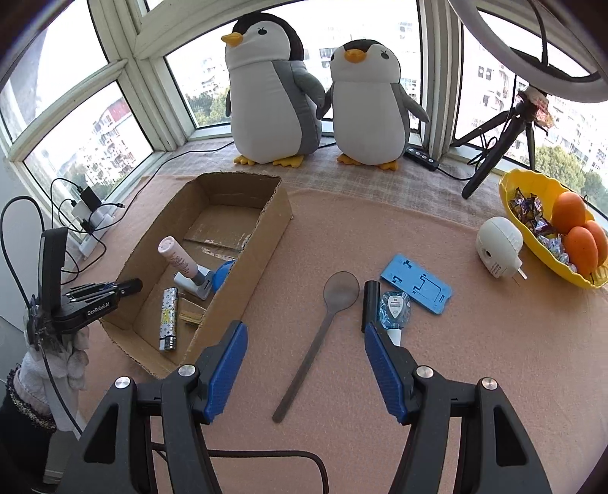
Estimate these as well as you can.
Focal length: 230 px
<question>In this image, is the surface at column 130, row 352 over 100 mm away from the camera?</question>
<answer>yep</answer>
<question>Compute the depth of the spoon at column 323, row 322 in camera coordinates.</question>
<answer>224 mm or so.</answer>
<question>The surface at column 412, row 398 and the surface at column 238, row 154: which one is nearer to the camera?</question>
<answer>The nearer one is the surface at column 412, row 398.</answer>
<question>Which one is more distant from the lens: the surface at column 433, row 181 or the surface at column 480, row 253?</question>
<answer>Looks like the surface at column 433, row 181.</answer>
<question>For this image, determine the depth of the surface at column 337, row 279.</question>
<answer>Close to 242 mm.</answer>
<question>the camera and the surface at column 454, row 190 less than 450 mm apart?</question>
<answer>yep</answer>
